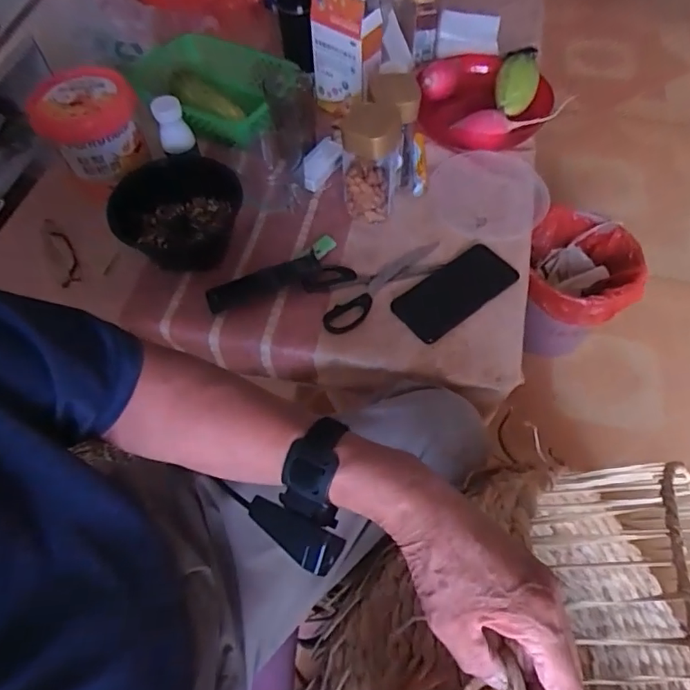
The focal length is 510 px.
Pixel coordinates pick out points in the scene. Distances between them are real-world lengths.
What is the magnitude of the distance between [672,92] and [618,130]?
43.8cm

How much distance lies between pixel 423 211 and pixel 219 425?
49.2 centimetres

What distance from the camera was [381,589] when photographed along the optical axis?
0.470m

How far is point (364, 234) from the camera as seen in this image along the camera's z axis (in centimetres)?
71.1

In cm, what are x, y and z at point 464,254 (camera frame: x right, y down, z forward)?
(16.0, -12.1, 68.0)

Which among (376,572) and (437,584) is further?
(376,572)

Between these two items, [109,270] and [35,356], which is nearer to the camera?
[35,356]

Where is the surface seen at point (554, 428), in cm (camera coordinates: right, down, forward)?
(40.8, 16.2, 99.0)

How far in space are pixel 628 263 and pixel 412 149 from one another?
48.5 cm

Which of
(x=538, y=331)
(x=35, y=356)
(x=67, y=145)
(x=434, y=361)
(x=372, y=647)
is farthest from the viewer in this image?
(x=538, y=331)

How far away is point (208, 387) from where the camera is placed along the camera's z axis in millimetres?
368

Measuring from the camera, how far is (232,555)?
0.482m

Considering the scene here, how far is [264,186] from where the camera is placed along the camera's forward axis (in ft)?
2.345

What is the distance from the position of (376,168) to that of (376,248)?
110 millimetres

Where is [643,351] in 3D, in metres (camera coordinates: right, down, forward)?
(0.627, 0.013, 1.065)

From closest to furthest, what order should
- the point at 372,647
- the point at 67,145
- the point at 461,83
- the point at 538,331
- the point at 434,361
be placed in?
the point at 372,647 → the point at 434,361 → the point at 67,145 → the point at 461,83 → the point at 538,331

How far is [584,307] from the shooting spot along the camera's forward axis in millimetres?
894

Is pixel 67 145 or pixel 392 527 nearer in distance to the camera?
pixel 392 527

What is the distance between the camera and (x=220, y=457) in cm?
36.0

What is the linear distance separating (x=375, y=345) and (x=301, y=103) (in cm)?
38.7

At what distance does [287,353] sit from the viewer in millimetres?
626

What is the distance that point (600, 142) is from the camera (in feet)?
4.356

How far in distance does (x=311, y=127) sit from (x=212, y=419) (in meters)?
0.568
